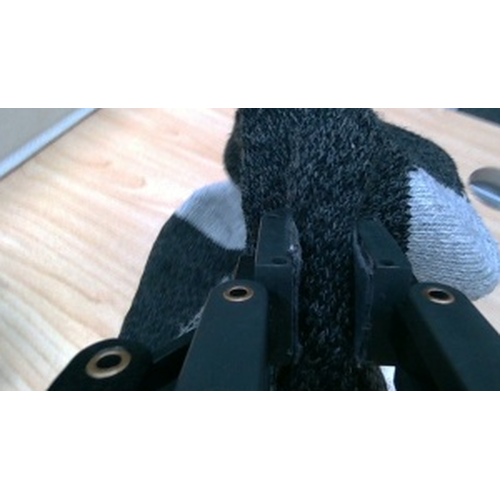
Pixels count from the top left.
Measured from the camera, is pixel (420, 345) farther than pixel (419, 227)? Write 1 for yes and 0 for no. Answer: 0
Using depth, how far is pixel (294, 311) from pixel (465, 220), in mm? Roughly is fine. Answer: Best guess: 63 millimeters.
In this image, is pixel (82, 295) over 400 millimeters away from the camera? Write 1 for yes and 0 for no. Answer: 0
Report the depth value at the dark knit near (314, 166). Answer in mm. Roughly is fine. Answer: The dark knit near (314, 166) sits about 96 millimeters away.
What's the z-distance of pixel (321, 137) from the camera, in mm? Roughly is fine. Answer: Its depth is about 98 millimeters.
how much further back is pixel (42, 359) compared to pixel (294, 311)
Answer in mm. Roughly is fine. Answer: By about 157 millimeters.
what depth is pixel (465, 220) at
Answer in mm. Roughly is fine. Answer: It's 102 millimeters away.
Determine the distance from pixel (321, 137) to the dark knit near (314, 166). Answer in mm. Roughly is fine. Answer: approx 10 millimeters
